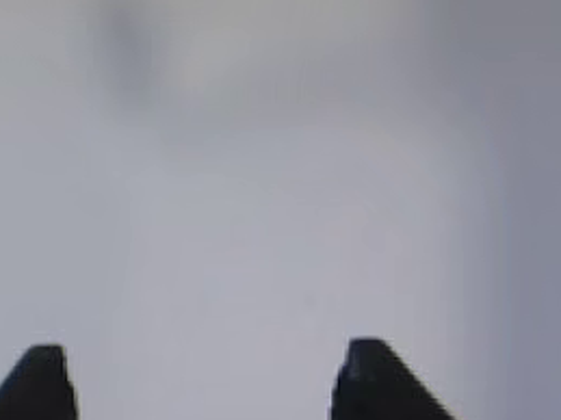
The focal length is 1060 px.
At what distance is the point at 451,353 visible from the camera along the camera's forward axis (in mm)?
326

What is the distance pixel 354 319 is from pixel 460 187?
51 mm

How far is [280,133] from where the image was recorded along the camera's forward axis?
1.042 feet

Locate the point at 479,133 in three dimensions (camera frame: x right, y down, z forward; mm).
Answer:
(58, -23, 313)

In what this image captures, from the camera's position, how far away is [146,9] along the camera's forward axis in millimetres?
314

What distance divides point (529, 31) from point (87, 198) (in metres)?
0.14

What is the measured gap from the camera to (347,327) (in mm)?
327

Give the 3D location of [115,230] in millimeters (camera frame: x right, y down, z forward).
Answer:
(-51, 6, 327)

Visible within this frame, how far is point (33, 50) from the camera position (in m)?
0.32

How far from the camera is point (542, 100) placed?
310 mm

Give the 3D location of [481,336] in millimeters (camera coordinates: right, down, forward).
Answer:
(60, 37, 324)

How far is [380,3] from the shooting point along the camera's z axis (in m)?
0.31

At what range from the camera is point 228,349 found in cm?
33.1

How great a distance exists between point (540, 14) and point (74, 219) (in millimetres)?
151

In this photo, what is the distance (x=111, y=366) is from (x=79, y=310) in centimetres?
2.1

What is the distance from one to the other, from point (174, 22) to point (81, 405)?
0.410 ft

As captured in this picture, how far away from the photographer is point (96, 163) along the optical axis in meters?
0.32

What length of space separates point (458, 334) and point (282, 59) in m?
0.10
